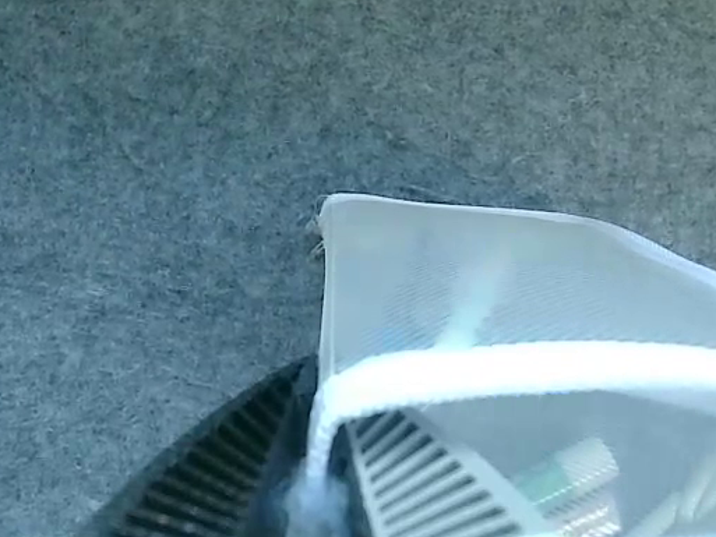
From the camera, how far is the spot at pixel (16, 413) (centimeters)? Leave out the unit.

28.7

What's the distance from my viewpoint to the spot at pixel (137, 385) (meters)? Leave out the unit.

0.290

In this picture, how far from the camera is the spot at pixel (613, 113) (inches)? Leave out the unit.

12.4

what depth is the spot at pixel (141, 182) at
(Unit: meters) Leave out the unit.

0.300

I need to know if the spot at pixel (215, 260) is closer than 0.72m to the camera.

Yes

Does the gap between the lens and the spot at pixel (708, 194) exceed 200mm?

Yes

